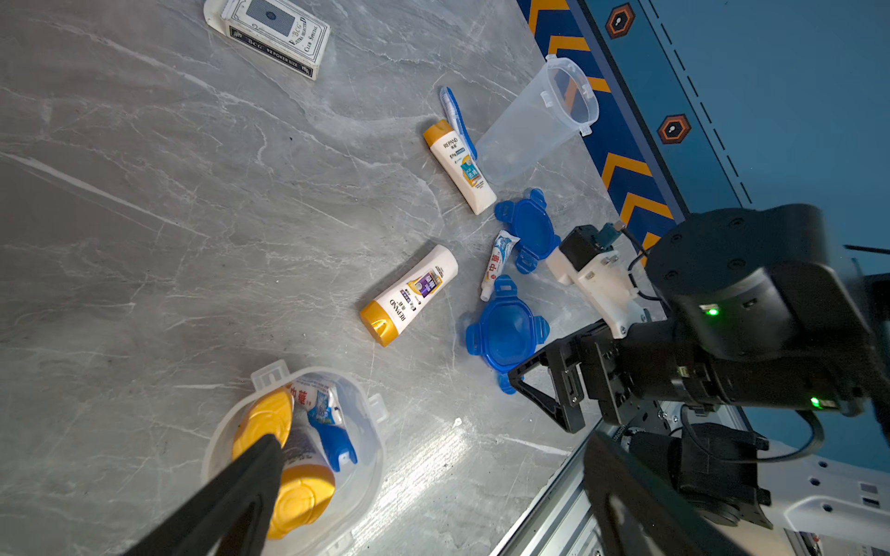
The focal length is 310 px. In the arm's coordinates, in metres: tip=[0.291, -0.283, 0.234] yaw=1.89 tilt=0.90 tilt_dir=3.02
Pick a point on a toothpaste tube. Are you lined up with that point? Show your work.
Toothpaste tube: pixel (499, 263)
Spot straight below the gripper: (357, 419)
Gap right in the image ≈ 0.199 m
Gap up in the image ≈ 0.153 m
Image right, in the arm's axes = (cos(yaw), sin(yaw)) = (cos(1.89), sin(1.89)) = (-0.314, 0.949)
Image up, in the arm's axes = (-sin(yaw), cos(yaw)) = (-0.949, -0.314)
Move = gap right × image right + gap up × image up = 0.199 × (-0.314, 0.949) + 0.153 × (-0.949, -0.314) = (-0.208, 0.141) m
Target = tip + move = (0.291, -0.283) + (-0.208, 0.141) = (0.083, -0.142) m
Length of the move = √((-0.208)² + 0.141²) = 0.251 m
Lined up (within 0.02 m)? 0.251 ≥ 0.02, so no
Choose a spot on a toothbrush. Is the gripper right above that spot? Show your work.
Toothbrush: pixel (455, 117)
Spot straight below the gripper: (357, 419)
Gap right in the image ≈ 0.137 m
Gap up in the image ≈ 0.339 m
Image right, in the arm's axes = (cos(yaw), sin(yaw)) = (cos(1.89), sin(1.89)) = (-0.314, 0.949)
Image up, in the arm's axes = (-sin(yaw), cos(yaw)) = (-0.949, -0.314)
Move = gap right × image right + gap up × image up = 0.137 × (-0.314, 0.949) + 0.339 × (-0.949, -0.314) = (-0.365, 0.024) m
Target = tip + move = (0.291, -0.283) + (-0.365, 0.024) = (-0.074, -0.259) m
Length of the move = √((-0.365)² + 0.024²) = 0.366 m
Lined up (within 0.02 m)? 0.366 ≥ 0.02, so no
